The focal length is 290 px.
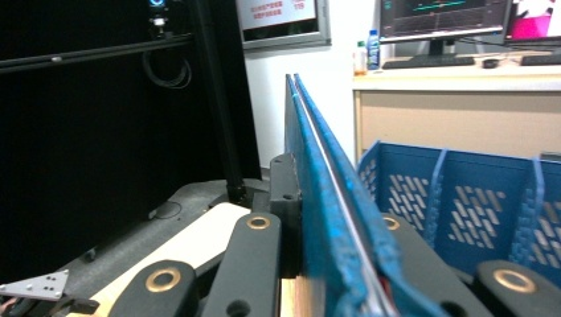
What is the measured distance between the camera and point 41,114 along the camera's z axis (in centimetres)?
117.6

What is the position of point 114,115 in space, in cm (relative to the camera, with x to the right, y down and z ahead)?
(-82.5, -21.6, 142.9)

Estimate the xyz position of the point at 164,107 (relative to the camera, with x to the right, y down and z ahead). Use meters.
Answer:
(-0.661, -0.294, 1.653)

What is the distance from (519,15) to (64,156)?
2205mm

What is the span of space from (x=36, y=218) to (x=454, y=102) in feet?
6.303

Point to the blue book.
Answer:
[331,218]

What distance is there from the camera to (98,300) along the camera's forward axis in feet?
1.817

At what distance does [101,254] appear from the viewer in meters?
1.631

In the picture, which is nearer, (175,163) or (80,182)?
(80,182)

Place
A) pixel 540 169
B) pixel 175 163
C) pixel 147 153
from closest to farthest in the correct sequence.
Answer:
pixel 540 169, pixel 147 153, pixel 175 163

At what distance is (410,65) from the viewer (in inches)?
61.03

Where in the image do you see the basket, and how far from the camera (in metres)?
(463,204), 0.362 metres

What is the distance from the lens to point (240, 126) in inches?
68.62

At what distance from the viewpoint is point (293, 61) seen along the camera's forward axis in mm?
1652

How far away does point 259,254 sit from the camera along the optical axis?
6.2cm

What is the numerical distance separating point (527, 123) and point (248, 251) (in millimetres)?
1522

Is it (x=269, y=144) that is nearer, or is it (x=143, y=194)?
(x=143, y=194)

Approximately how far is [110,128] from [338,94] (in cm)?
119.6

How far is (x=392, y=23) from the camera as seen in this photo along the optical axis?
1669 mm
